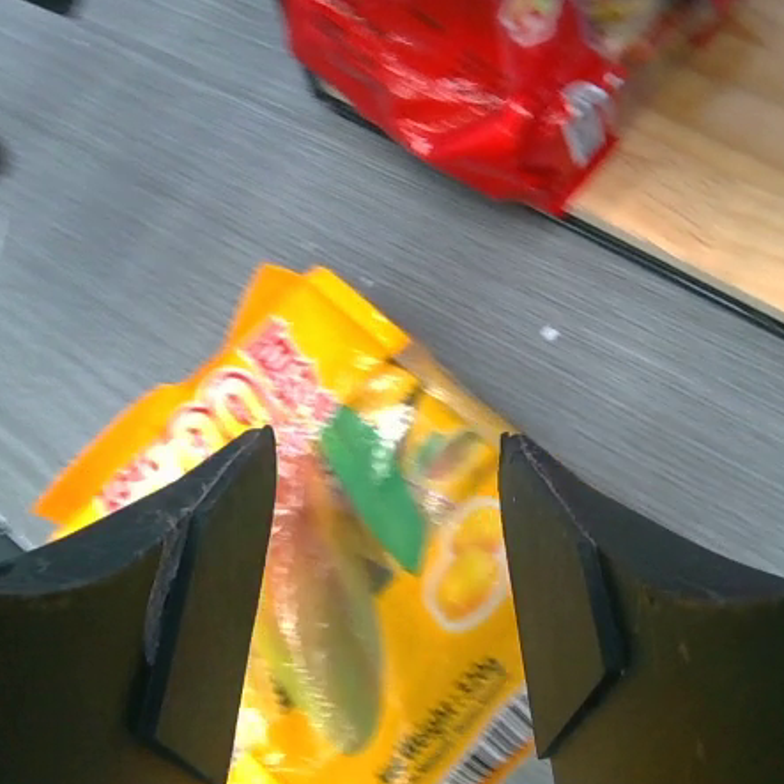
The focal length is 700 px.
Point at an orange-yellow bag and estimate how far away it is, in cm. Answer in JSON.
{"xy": [383, 687], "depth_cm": 17.7}
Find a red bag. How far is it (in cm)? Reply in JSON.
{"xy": [496, 57], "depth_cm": 24.4}
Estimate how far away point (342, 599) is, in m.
0.19
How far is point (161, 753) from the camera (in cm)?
8.2
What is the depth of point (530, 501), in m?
0.12
